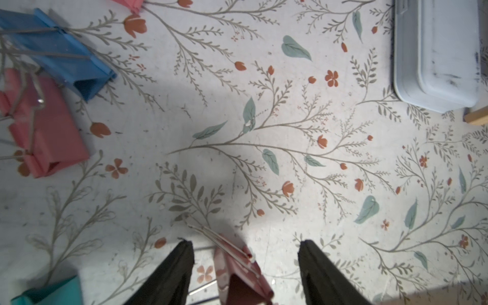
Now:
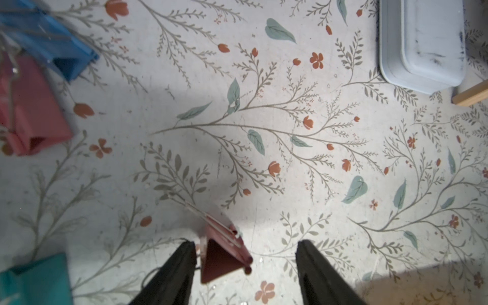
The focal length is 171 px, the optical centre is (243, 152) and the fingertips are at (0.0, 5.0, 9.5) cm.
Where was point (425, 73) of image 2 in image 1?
[441, 94]
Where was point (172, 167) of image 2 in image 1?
[187, 187]
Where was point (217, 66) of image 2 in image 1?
[234, 84]
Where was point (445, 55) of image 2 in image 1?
[461, 76]
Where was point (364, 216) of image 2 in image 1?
[376, 237]
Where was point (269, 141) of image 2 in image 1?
[284, 160]
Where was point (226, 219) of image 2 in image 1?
[240, 241]
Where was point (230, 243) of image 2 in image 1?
[244, 268]
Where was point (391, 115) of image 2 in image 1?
[403, 133]
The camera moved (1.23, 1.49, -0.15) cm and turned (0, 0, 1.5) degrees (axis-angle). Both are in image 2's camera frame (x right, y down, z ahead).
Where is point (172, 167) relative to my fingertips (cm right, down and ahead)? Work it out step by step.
In image 1: (187, 187)
Lens distortion: small
Without the rotation = (187, 187) rotated by (0, 0, -1.5) degrees = (188, 188)
Disparity in y = 188 − 167 = 21 px
Pixels from centre = 188 − 152 = 36 px
Depth = (focal length × move down − pixels from centre × move ahead) ÷ disparity = (171 × 1.49 − 36 × (-0.15)) ÷ 21 = (254.79 − (-5.4)) ÷ 21 = 260.19 ÷ 21 = 12.4 cm
Right of the camera = (x − centre x) × depth ÷ focal length = (172 − 243) × 12.4 ÷ 171 = -5.1 cm
Down from the camera = (y − centre y) × depth ÷ focal length = (167 − 152) × 12.4 ÷ 171 = 1.1 cm
From the fingertips = (right, down, depth) − fingertips = (-5.1, 1.1, 12.4) − (0.0, 5.0, 9.5) = (-5.1, -3.9, 2.9) cm
Between the fingers? no
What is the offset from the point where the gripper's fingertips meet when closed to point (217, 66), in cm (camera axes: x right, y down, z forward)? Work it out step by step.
In image 1: (234, 84)
Lens distortion: small
Without the rotation = (234, 84) rotated by (0, 0, -1.5) degrees = (232, 84)
Disparity in y = 84 − 66 = 18 px
Pixels from centre = 84 − 152 = -68 px
Depth = (focal length × move down − pixels from centre × move ahead) ÷ disparity = (171 × 1.49 − (-68) × (-0.15)) ÷ 18 = (254.79 − 10.2) ÷ 18 = 244.59 ÷ 18 = 13.6 cm
Right of the camera ≈ -2.1 cm
Down from the camera ≈ -6.4 cm
From the fingertips = (right, down, depth) − fingertips = (-2.1, -6.4, 13.6) − (0.0, 5.0, 9.5) = (-2.1, -11.4, 4.1) cm
Between the fingers? no
